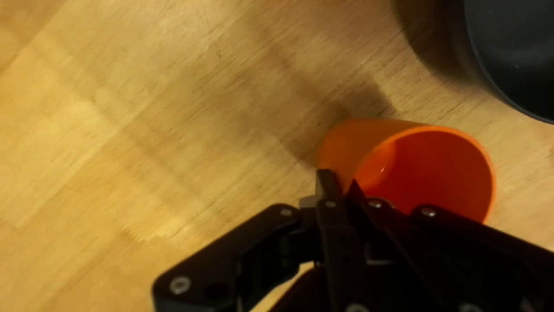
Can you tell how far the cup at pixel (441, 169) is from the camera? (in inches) The camera is 7.7 inches from the cup at pixel (441, 169).
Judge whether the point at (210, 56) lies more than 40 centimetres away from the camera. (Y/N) N
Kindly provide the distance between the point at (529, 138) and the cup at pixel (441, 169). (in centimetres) I get 10.9 centimetres.
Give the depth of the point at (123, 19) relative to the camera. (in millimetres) Approximately 205 millimetres.
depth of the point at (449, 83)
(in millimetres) Roughly 228 millimetres.
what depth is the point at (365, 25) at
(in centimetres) Estimated at 21.2 centimetres.
